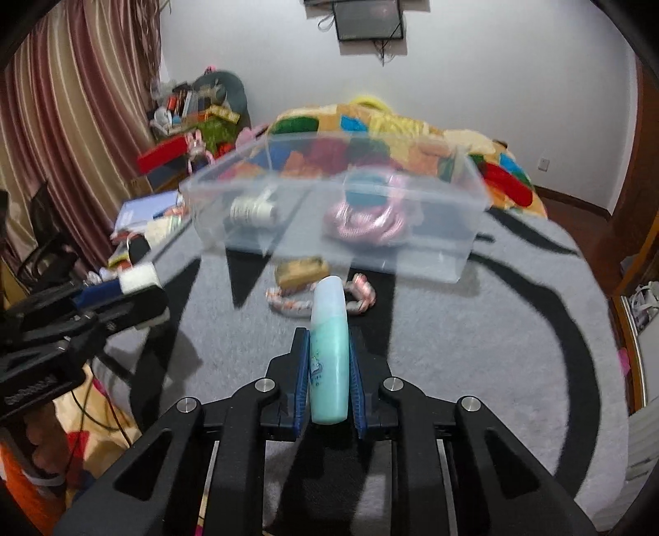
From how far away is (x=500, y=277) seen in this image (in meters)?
0.18

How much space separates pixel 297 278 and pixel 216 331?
0.07 meters

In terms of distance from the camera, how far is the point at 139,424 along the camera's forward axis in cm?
11.4

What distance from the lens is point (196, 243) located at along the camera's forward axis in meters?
0.26

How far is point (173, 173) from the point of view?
1058 millimetres

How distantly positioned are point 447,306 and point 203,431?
0.17 m

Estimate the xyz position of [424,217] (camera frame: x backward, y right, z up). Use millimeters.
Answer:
(-157, 67, 37)

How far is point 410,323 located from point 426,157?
0.20 meters

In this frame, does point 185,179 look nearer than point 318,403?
No

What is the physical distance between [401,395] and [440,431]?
0.72 inches

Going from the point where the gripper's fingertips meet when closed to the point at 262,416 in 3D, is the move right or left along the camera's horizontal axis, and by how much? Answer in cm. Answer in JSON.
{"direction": "left", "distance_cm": 1.9}

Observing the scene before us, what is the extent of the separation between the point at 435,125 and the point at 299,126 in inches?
46.51

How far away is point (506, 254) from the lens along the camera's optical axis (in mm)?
196

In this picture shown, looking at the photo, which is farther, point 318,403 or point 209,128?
point 209,128

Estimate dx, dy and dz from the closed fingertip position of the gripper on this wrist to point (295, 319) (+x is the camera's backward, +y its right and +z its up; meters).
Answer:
(-0.045, -0.021, 0.005)

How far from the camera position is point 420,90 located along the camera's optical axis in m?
1.20

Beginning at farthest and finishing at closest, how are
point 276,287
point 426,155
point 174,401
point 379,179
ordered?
point 426,155 > point 379,179 > point 276,287 > point 174,401

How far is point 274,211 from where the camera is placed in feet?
0.64

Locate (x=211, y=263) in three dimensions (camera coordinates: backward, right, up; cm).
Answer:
(-23.3, -11.0, 1.1)

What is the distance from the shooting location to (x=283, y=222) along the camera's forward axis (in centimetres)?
20.1

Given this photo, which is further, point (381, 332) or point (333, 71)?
point (333, 71)

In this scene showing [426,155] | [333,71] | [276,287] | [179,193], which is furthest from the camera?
[333,71]

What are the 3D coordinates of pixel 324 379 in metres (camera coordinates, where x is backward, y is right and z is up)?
(-0.094, 0.001, -0.041)

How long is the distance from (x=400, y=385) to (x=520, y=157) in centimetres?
197.5

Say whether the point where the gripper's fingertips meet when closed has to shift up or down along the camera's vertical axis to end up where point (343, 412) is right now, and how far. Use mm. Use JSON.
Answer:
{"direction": "down", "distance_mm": 19}

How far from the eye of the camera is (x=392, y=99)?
51.66 inches

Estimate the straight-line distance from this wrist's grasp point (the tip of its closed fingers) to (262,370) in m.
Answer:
0.05
